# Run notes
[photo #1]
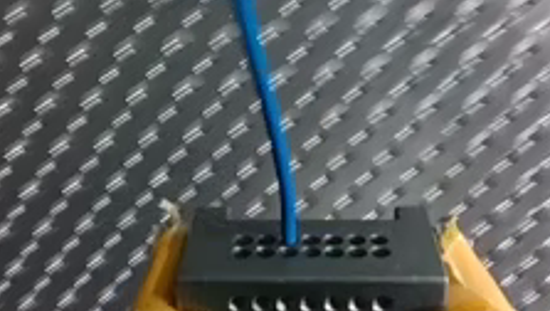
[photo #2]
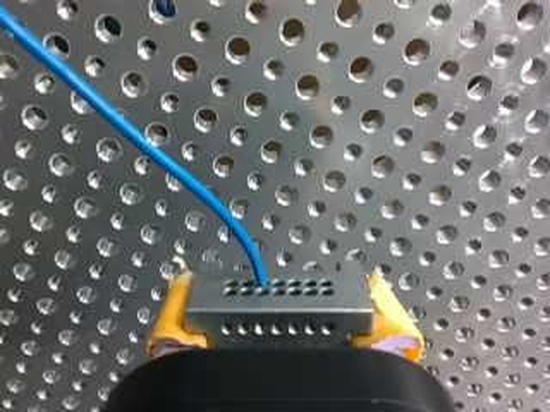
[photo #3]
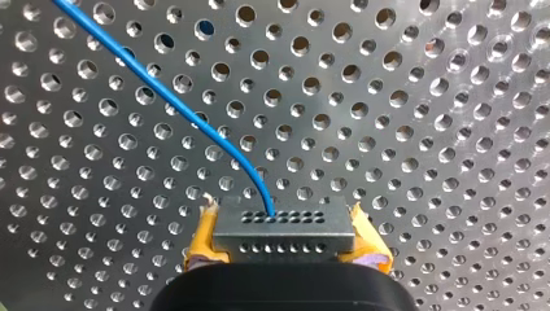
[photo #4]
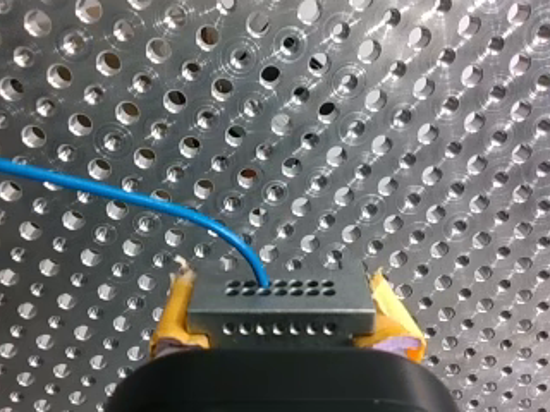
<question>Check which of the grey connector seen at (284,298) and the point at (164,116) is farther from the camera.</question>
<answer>point at (164,116)</answer>
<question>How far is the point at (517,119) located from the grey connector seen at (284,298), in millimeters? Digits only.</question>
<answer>161</answer>
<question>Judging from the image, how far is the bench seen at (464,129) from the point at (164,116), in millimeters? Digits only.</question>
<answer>129</answer>
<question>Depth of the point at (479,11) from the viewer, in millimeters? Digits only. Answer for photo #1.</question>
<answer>292</answer>
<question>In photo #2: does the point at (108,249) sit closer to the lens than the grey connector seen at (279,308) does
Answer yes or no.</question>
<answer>No.</answer>
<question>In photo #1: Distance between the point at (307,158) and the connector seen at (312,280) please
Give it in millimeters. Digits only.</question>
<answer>213</answer>
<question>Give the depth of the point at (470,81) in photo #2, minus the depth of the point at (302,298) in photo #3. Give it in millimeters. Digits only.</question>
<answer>121</answer>
